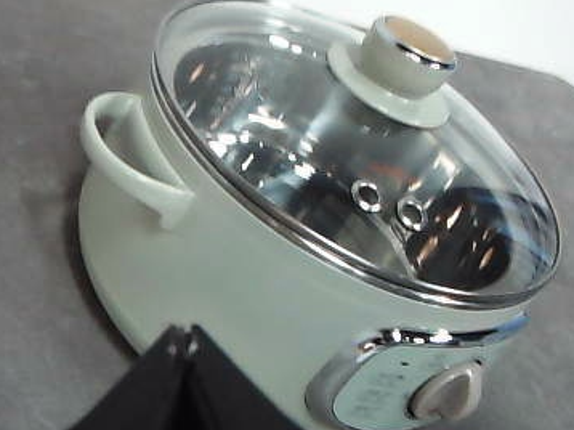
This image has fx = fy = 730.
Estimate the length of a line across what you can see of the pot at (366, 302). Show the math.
Physical size ≈ 22.1 cm
Opposite edges: (94, 99), (526, 306)
Size in pixels = sqrt((526 - 94)^2 + (306 - 99)^2) = 479 px
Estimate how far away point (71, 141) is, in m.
0.514
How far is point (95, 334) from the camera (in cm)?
39.9
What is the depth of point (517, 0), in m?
0.954
